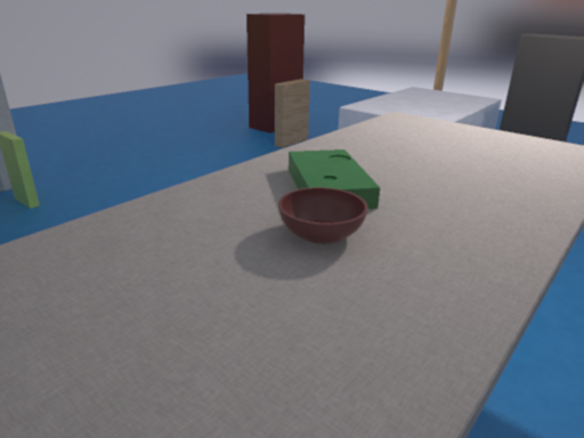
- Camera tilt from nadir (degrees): 64
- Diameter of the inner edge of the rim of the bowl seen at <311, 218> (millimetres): 116
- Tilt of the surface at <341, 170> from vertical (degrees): 90
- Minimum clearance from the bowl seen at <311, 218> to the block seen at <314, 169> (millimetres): 6
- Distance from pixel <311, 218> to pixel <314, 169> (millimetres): 133
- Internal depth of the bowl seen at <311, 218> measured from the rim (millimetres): 42
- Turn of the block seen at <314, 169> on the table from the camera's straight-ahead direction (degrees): 11
